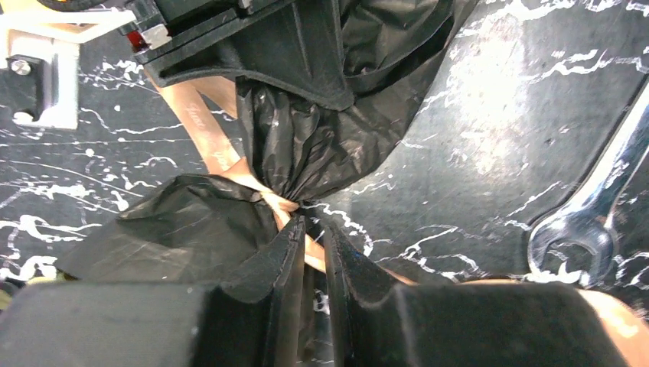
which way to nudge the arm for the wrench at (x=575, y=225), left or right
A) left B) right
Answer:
B)
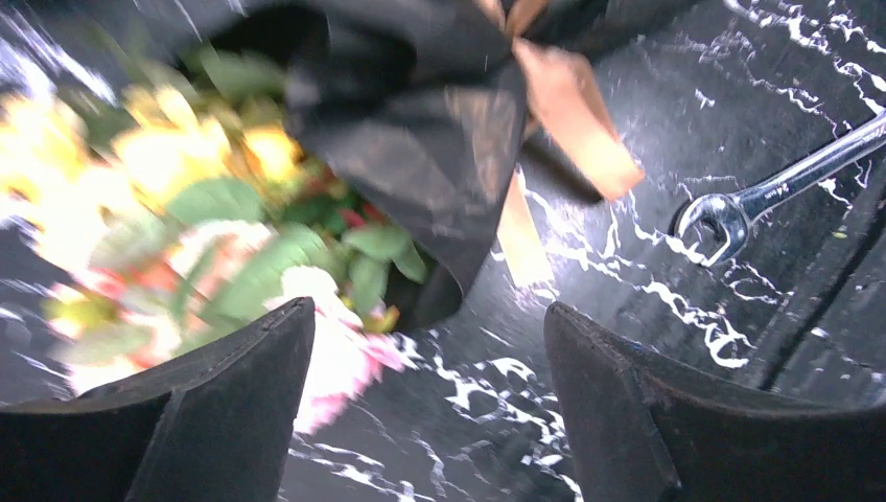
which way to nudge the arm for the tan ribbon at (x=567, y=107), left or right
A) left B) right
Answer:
B)
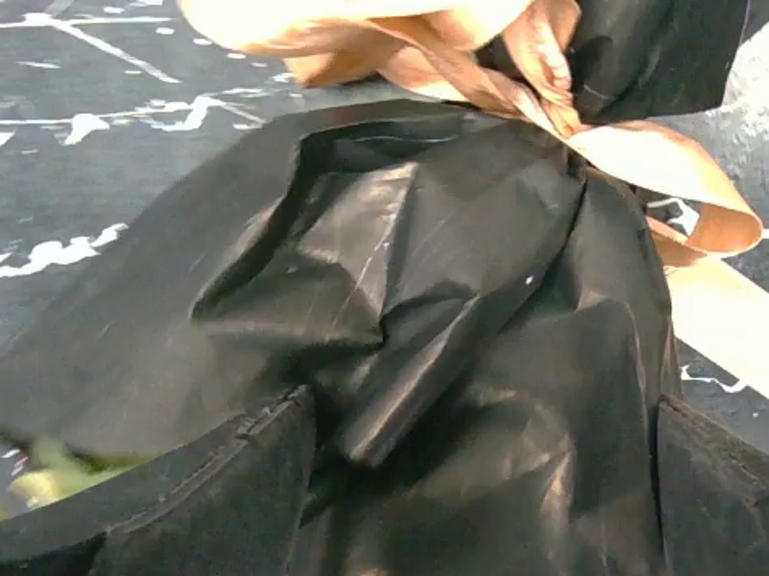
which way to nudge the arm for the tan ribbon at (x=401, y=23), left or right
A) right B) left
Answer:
B)
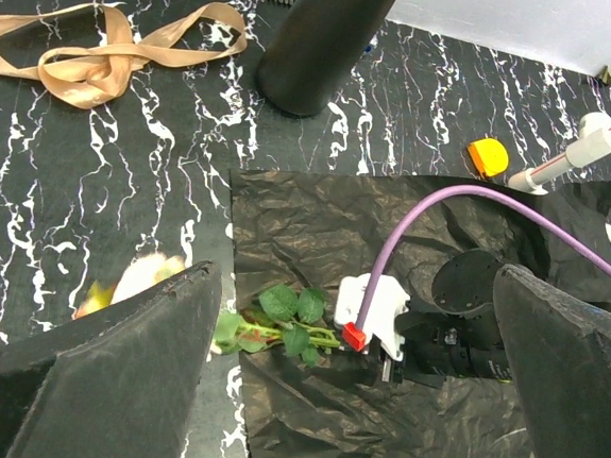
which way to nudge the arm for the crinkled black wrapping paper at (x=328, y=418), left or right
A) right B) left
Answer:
B)
